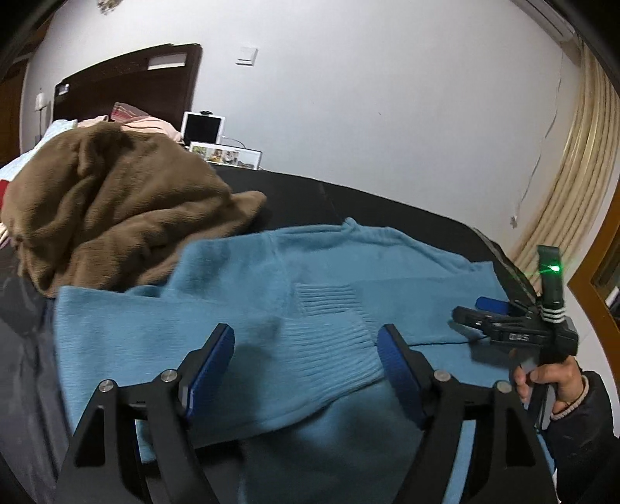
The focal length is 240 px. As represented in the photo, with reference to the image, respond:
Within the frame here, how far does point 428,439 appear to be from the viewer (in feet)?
0.149

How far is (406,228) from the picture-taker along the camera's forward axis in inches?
18.43

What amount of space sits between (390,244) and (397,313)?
13.9 cm

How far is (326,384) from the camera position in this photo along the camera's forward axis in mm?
155

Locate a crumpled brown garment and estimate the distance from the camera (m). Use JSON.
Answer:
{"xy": [116, 209], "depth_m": 0.188}

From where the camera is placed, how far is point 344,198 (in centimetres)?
49.8

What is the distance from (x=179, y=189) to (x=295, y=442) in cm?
25.4

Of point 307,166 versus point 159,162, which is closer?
point 159,162

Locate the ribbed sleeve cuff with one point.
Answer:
(329, 349)

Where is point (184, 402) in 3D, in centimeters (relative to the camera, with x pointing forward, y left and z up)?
(6.1, 3.9, -4.4)

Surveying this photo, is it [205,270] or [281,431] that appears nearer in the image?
[281,431]

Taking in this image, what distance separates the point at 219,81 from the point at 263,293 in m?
1.132

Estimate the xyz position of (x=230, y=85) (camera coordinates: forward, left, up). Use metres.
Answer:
(0.825, 0.346, 0.829)

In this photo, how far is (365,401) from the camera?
0.525 ft

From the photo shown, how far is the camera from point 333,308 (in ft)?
0.741

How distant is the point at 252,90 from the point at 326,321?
1079mm

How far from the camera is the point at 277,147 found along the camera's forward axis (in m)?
0.988

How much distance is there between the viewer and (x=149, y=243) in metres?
0.193
